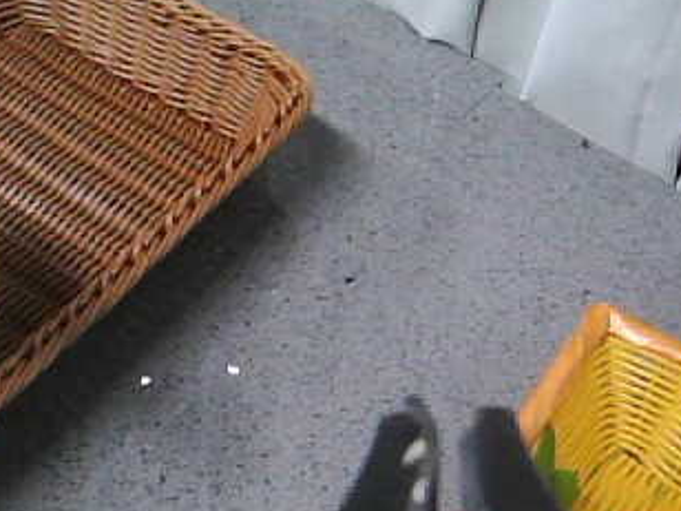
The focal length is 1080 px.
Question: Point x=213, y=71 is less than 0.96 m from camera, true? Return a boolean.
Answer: True

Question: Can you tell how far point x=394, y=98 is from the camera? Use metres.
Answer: 0.688 m.

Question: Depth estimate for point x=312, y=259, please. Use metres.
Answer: 0.607 m.

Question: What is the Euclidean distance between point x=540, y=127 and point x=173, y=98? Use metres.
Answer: 0.230 m.

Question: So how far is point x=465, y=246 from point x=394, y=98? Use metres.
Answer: 0.122 m.

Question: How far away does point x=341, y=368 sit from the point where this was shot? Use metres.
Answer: 0.568 m.

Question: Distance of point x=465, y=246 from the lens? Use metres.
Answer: 0.622 m.

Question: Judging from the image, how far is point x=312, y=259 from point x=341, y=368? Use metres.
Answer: 0.070 m.

